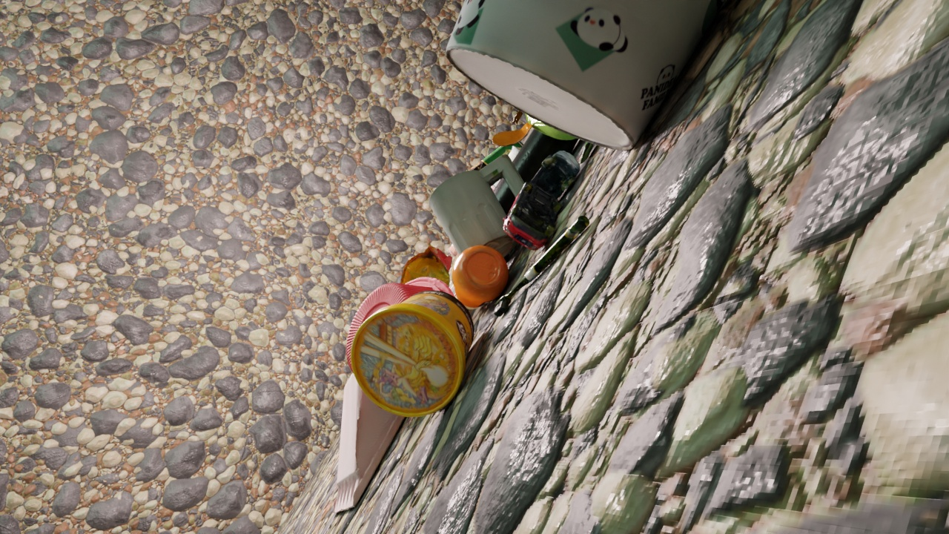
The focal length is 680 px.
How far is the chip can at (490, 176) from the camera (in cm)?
118.0
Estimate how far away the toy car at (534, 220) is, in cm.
74.5
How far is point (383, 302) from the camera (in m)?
0.883
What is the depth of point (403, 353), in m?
0.678
